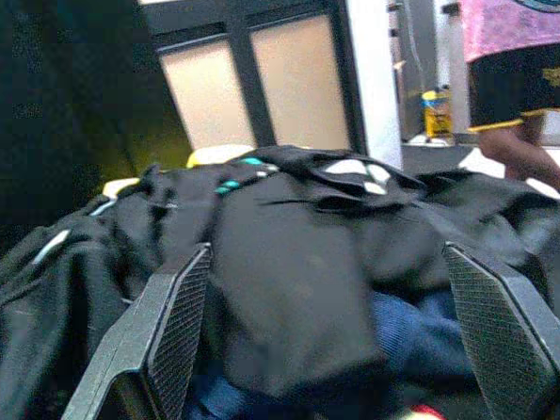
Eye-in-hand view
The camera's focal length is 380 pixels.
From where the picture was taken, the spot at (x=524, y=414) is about 75 millimeters away.
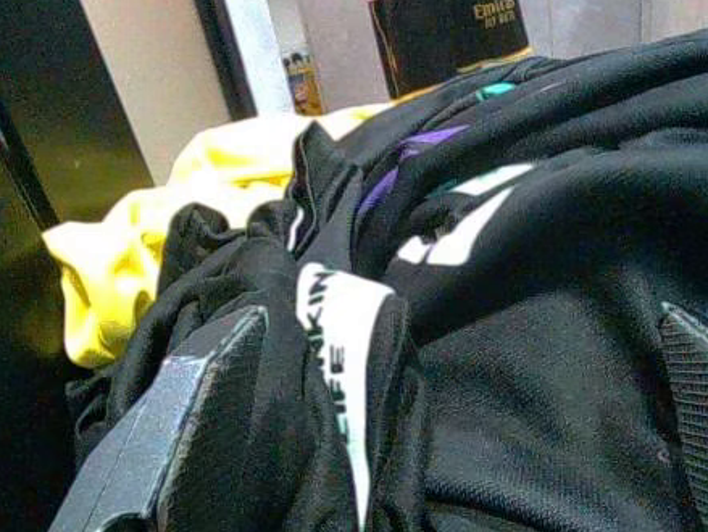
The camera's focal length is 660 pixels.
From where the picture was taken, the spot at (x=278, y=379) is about 146 millimeters away.
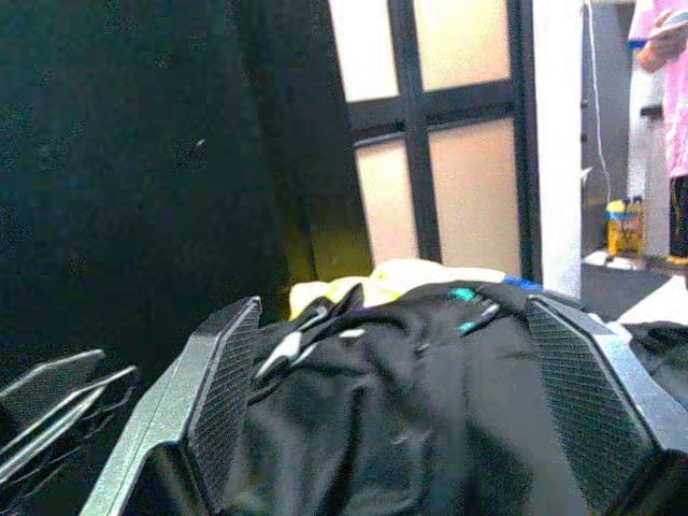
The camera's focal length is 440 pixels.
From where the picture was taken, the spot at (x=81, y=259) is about 372 millimeters away.
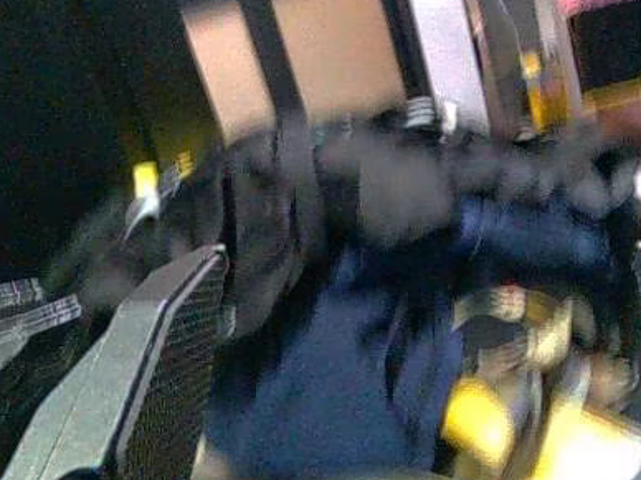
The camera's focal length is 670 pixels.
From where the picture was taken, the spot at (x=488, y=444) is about 313 millimeters away.
